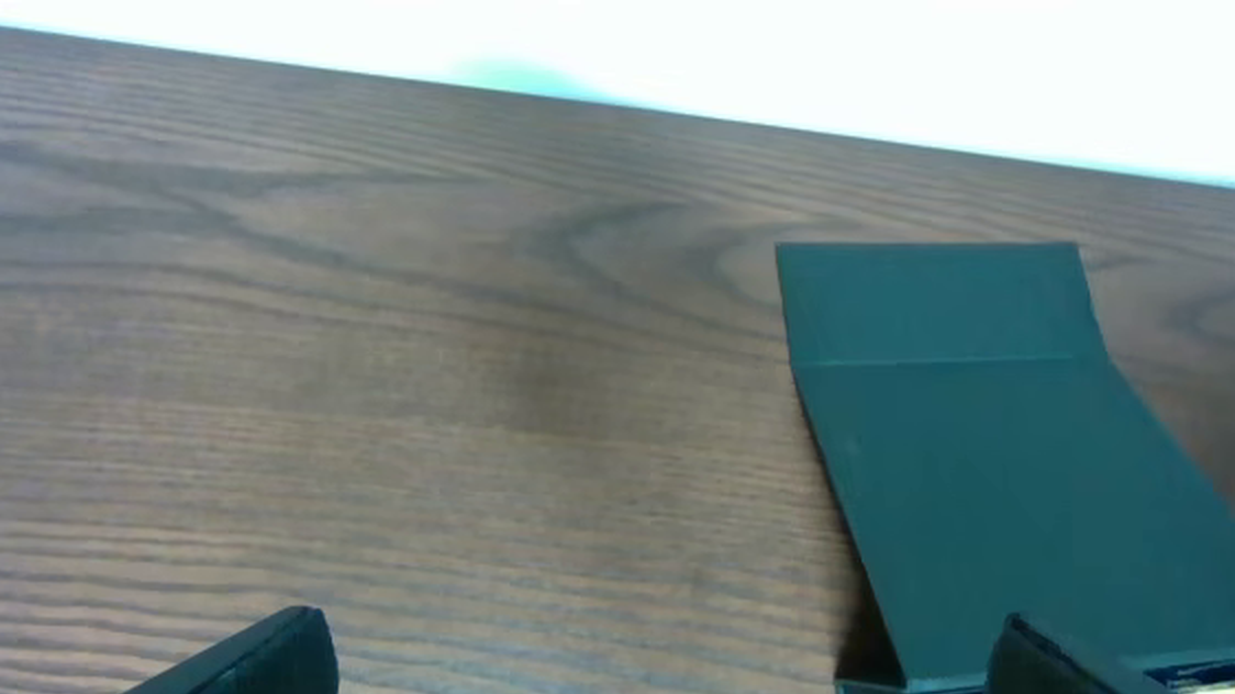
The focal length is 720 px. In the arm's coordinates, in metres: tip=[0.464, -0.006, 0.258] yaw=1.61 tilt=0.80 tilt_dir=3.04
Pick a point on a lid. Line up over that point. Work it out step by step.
Lid: at (1029, 501)
Spot straight below the gripper: (569, 646)
Error right in the image ~ 0.218 m
Error up in the image ~ 0.068 m
Image right, in the arm's axes = (cos(yaw), sin(yaw)) = (cos(1.61), sin(1.61)) = (-0.039, 0.999)
Image up, in the arm's axes = (-sin(yaw), cos(yaw)) = (-0.999, -0.039)
Move = error right * image right + error up * image up = 0.218 * (-0.039, 0.999) + 0.068 * (-0.999, -0.039) = (-0.076, 0.215) m
New position = tip + move = (0.464, -0.006) + (-0.076, 0.215) = (0.388, 0.209) m
Length of the move = sqrt((-0.076)**2 + 0.215**2) = 0.228 m
Lined up already (within 0.02 m)? 0.228 >= 0.02, so no
